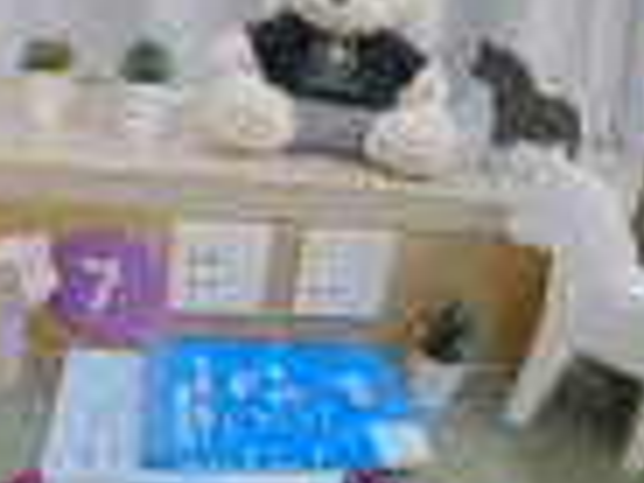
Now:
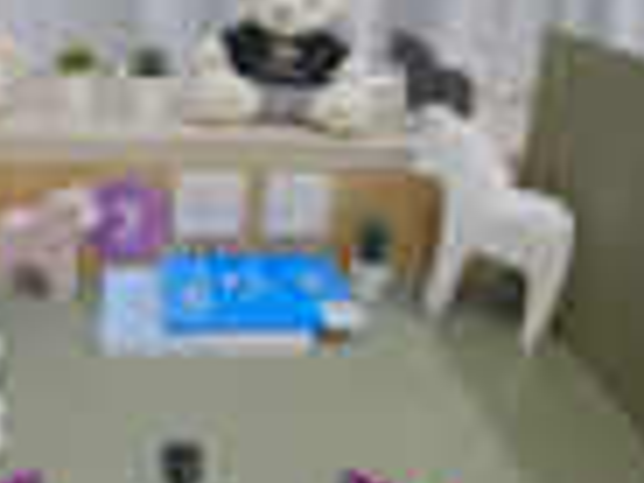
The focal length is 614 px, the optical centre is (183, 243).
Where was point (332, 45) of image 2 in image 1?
[401, 52]
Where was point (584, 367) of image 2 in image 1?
out of view
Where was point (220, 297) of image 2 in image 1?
[226, 411]
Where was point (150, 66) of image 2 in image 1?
[147, 68]
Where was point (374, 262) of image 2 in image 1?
[444, 361]
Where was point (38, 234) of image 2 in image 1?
out of view
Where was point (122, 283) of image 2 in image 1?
[87, 377]
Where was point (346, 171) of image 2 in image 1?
[415, 230]
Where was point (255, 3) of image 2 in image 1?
out of view
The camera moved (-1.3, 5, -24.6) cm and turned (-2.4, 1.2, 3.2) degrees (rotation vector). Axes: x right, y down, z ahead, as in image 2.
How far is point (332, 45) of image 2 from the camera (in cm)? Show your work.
Match in image 1: (401, 52)
Lens distortion: too large to triangulate
Depth by eye ≈ 80.9 cm
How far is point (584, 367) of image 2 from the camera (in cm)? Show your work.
Match in image 1: out of view, so can't triangulate
Depth by eye ≈ 64.3 cm
